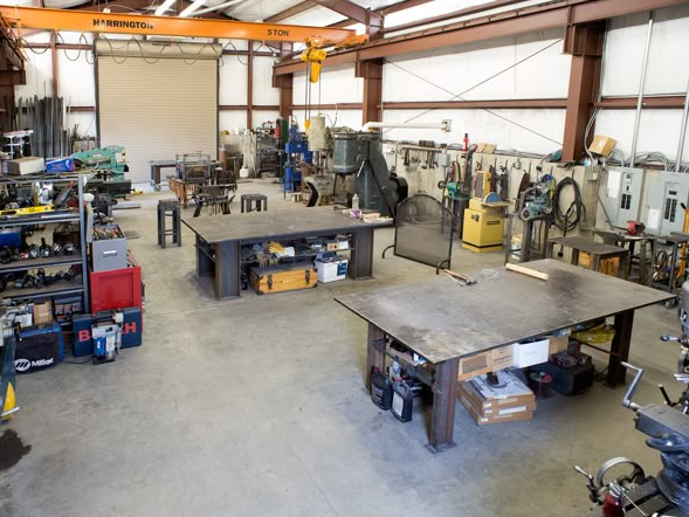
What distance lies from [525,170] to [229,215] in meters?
4.27

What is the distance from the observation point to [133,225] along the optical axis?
9.40 metres

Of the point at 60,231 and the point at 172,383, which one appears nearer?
the point at 172,383

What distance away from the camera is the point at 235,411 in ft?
12.1

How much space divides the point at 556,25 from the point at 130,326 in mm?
6157

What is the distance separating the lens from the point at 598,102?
24.1 ft

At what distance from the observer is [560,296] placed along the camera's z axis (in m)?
3.94

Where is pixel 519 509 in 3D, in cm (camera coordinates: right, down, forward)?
(87, 125, 286)

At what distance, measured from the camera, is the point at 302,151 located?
518 inches

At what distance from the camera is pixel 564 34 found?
24.0ft

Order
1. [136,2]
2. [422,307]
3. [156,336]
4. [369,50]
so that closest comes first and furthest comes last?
[422,307]
[156,336]
[369,50]
[136,2]

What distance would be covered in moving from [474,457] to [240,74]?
47.2ft

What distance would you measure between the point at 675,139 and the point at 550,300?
13.0 ft

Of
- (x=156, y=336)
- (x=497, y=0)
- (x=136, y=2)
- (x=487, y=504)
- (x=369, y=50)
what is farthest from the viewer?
(x=136, y=2)

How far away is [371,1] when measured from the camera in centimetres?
1080

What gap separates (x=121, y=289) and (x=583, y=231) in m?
5.76

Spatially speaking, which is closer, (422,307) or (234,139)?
(422,307)

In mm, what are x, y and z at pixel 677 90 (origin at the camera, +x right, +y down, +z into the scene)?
(3701, -1868, 6504)

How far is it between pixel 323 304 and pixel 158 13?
272 inches

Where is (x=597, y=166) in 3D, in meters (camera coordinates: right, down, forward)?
(3.14, -1.14, 7.23)

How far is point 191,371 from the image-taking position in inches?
166

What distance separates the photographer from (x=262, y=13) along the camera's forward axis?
14020 mm

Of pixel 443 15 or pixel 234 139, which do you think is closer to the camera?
pixel 443 15
